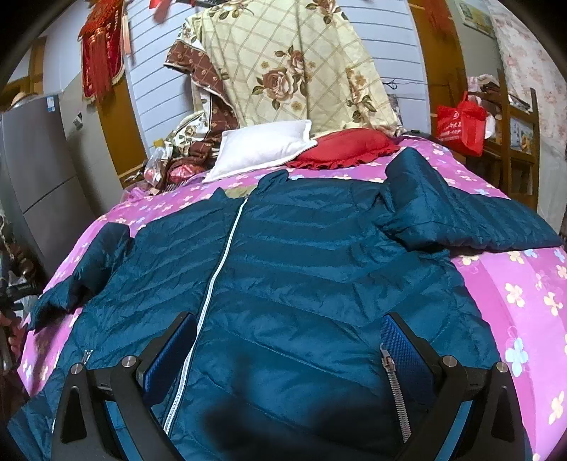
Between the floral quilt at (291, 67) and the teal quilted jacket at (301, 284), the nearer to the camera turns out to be the teal quilted jacket.
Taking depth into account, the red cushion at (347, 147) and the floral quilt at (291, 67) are 555 mm apart.
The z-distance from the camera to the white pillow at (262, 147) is 725 mm.
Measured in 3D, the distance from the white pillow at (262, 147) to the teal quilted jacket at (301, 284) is 658 mm.
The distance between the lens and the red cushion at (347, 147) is 629 mm.
